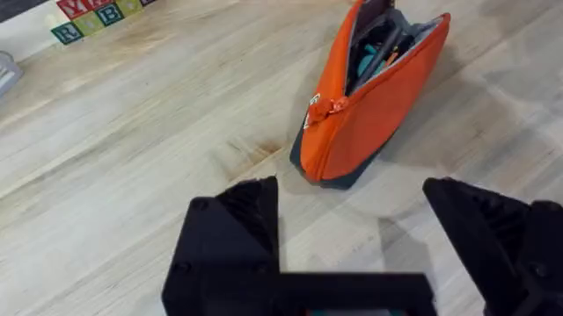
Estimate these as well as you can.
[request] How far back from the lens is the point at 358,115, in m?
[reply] 0.300 m
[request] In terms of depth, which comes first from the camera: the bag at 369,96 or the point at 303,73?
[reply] The bag at 369,96
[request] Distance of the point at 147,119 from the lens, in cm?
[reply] 39.5 cm
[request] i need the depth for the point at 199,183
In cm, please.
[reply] 36.1 cm
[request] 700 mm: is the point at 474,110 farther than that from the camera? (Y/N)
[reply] N
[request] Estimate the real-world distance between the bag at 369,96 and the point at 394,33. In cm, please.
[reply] 13.2 cm
